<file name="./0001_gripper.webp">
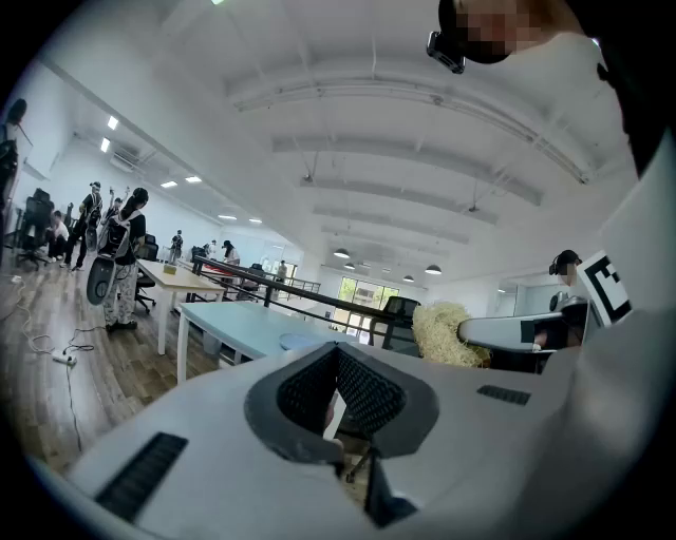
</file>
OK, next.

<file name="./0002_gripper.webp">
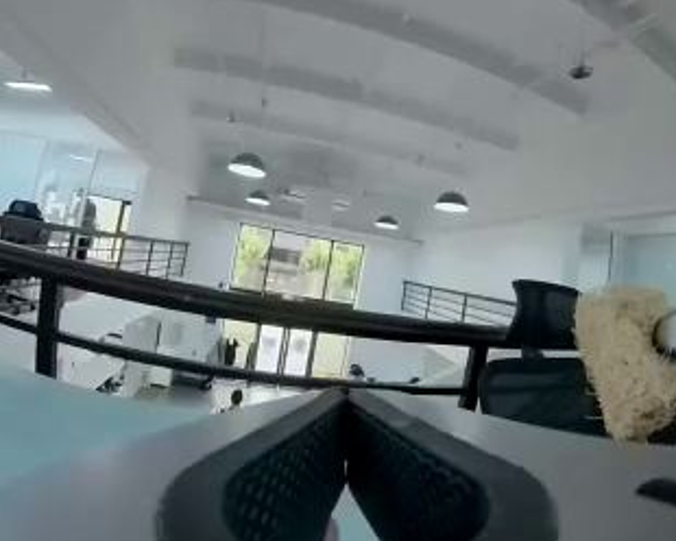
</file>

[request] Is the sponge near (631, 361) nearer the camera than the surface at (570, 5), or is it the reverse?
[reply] the sponge near (631, 361)
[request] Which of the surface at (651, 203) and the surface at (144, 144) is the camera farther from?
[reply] the surface at (144, 144)
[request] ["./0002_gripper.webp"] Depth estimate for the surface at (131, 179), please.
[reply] 458 centimeters
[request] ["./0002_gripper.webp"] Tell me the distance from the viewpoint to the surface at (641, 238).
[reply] 389 centimeters
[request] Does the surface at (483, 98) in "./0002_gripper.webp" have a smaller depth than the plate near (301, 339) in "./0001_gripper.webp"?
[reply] nope
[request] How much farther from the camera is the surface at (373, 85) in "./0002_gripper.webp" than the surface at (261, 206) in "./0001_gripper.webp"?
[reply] 92 centimeters
